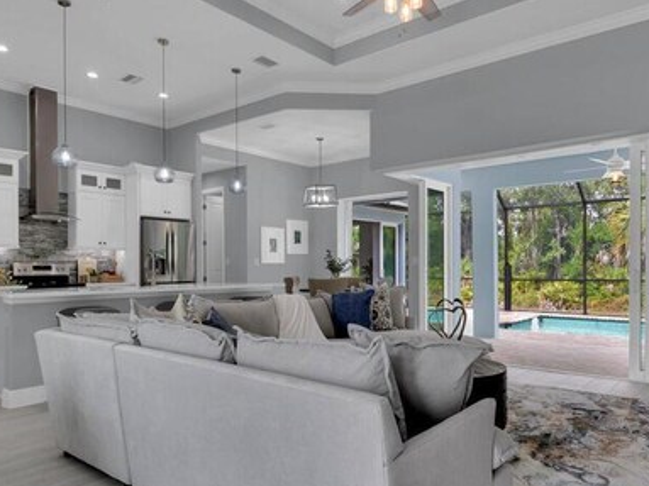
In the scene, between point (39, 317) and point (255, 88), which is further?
point (255, 88)

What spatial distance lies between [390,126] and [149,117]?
3.89 metres

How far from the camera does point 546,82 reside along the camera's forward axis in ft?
16.8

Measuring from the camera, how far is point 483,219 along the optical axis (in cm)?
822

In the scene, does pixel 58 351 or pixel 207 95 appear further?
pixel 207 95

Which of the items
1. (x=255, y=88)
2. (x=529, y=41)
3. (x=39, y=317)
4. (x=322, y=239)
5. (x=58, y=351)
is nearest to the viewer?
(x=58, y=351)

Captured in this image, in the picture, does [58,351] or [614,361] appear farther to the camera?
[614,361]

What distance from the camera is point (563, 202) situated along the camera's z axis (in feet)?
34.6

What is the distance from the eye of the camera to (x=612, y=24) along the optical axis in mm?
4743

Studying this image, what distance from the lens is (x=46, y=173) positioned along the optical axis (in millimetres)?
6605

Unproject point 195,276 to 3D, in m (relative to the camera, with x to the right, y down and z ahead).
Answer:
(-2.02, 0.55, 8.01)

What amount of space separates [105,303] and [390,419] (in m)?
3.98

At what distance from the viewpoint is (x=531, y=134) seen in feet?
17.0

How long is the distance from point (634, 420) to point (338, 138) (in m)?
6.11

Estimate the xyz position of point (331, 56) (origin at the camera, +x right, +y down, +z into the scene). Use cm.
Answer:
(8, -207, 582)

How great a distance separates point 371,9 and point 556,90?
1.98 metres

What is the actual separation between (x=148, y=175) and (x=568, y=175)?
6.32 meters

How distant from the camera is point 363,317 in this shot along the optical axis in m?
4.95

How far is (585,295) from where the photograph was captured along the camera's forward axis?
10.4 meters

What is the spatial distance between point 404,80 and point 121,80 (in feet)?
11.4

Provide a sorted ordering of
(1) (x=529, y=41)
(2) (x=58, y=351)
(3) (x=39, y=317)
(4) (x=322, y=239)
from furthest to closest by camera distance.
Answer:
(4) (x=322, y=239), (1) (x=529, y=41), (3) (x=39, y=317), (2) (x=58, y=351)

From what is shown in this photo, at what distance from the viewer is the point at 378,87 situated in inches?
251

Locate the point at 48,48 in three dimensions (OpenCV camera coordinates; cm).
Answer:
(-294, -206, 556)
